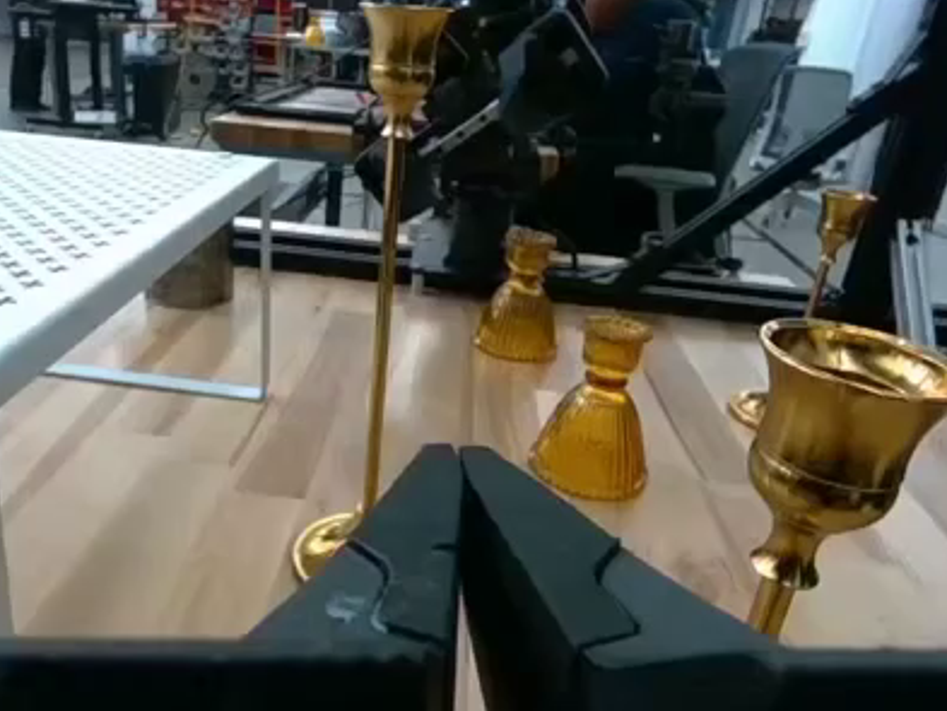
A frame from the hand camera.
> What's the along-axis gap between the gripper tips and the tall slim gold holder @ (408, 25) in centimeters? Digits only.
18.9
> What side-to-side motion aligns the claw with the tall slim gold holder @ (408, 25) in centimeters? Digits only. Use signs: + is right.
-0.4
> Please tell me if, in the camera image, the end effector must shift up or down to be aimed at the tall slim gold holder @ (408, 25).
up
